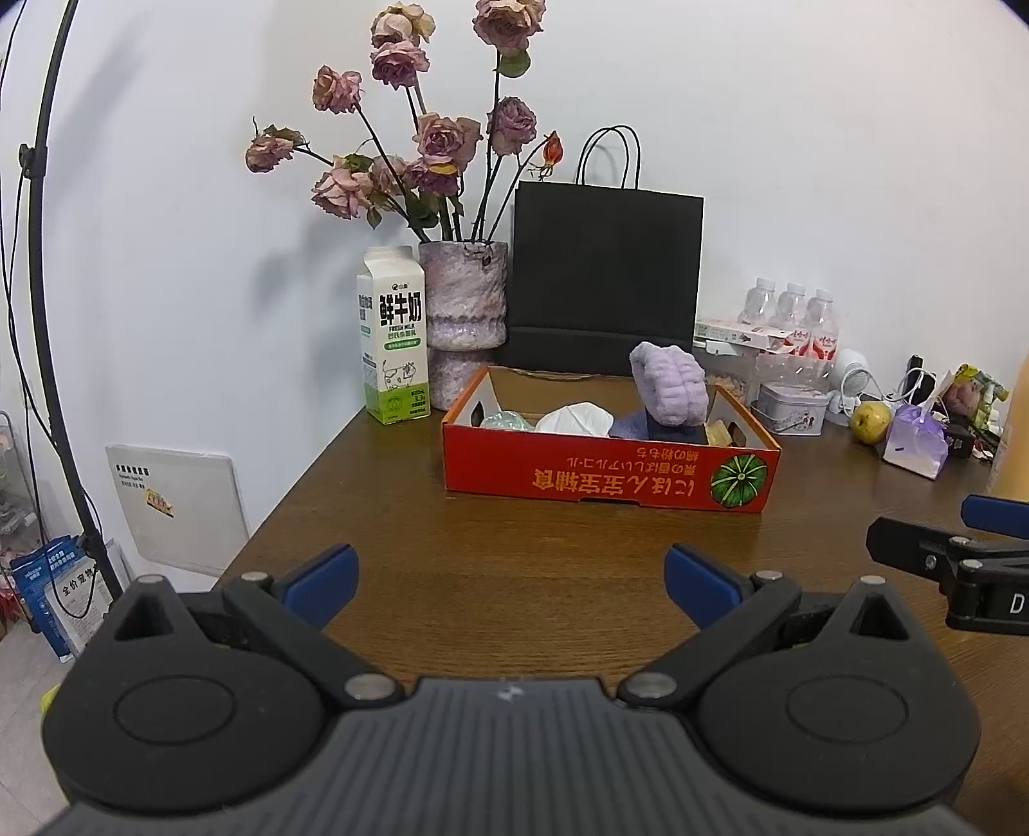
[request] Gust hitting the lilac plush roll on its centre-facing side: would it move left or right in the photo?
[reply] right
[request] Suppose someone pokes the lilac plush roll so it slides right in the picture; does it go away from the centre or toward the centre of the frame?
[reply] away from the centre
